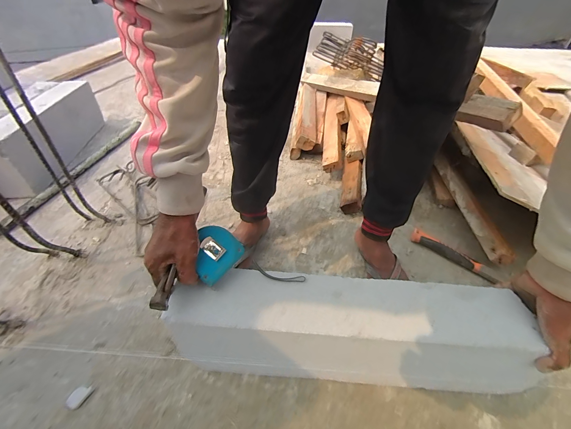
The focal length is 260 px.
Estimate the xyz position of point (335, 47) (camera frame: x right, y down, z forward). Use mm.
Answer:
(228, -755, 1199)

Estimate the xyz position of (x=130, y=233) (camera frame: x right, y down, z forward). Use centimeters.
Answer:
(-44.2, 5.5, 75.5)

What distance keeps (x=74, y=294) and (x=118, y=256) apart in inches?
4.83

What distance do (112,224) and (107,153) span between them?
19.55 inches

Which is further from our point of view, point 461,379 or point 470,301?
point 461,379

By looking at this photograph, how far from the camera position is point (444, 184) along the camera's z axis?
0.875 m

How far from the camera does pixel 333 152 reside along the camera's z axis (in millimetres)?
933

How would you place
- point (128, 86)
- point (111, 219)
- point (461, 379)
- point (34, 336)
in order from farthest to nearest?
point (128, 86) → point (111, 219) → point (34, 336) → point (461, 379)

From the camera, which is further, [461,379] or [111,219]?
[111,219]

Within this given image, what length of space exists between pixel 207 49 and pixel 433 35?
0.316 m

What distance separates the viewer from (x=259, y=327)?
0.373 m

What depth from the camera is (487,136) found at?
889 millimetres

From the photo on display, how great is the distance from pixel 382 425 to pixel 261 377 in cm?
22.6

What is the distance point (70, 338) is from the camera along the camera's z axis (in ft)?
1.793

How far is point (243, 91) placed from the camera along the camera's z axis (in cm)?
45.2

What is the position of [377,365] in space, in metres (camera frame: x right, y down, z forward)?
(0.149, 0.244, 0.427)

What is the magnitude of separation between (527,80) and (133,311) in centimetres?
157.9

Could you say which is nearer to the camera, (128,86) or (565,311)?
(565,311)

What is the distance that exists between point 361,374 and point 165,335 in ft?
1.308

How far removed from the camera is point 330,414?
0.469 metres

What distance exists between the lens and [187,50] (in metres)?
0.289

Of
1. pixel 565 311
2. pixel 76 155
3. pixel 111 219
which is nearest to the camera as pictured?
pixel 565 311

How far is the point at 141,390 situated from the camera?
0.487 meters
